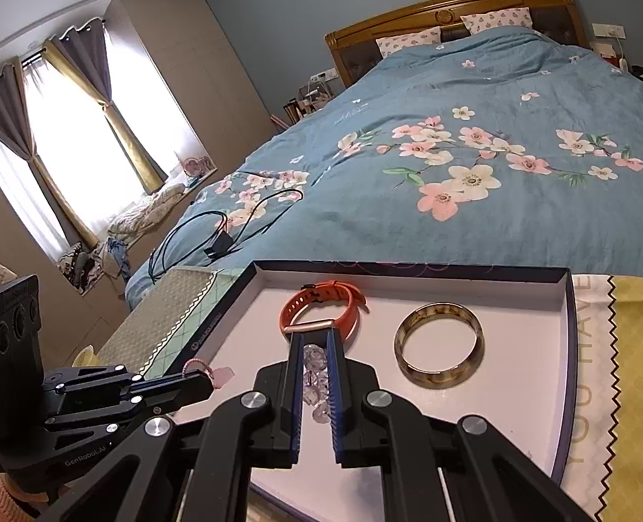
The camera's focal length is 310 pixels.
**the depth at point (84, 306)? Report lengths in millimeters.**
The camera is 1585 millimeters from point (84, 306).

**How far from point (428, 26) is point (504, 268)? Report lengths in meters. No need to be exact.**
2.04 meters or so.

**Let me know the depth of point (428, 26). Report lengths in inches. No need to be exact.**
Depth: 58 inches.

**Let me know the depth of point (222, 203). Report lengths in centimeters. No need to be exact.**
The depth is 95 centimeters.

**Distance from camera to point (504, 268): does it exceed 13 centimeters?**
Yes

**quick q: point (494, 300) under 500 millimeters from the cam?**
Yes

